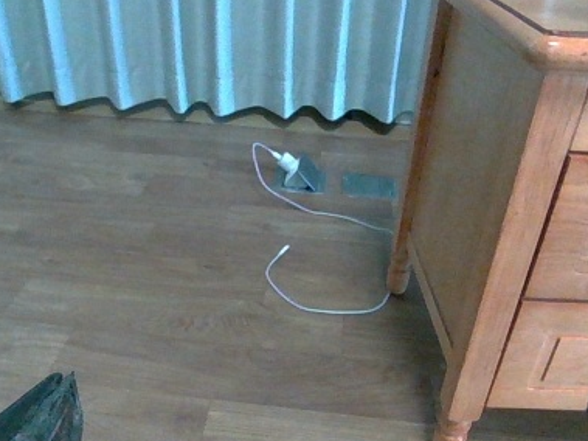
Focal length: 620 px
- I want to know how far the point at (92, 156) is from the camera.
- 55.9 in.
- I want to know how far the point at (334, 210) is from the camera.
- 50.4 in.
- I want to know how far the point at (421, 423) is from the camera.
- 31.1 in.
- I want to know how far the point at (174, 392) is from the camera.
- 31.9 in.
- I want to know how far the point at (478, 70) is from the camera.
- 24.9 in.
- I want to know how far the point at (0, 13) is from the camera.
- 60.1 in.
